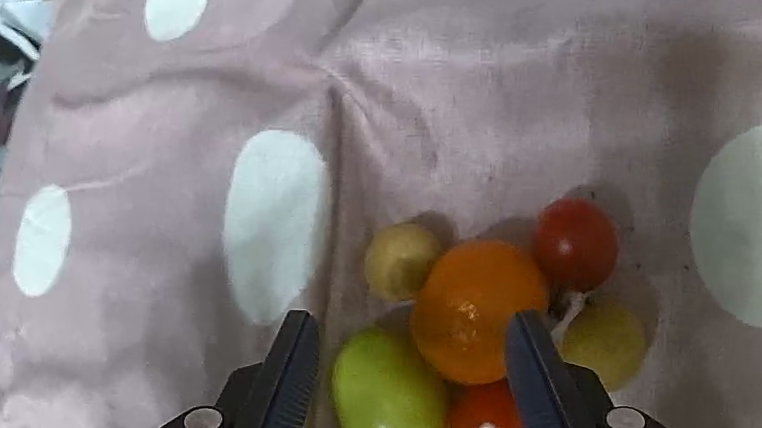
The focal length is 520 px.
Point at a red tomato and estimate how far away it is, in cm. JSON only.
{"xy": [574, 244], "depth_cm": 14.1}
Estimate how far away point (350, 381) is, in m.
0.144
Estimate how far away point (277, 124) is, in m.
0.185
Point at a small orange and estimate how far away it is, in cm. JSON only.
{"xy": [481, 282], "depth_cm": 13.5}
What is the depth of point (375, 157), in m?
0.188
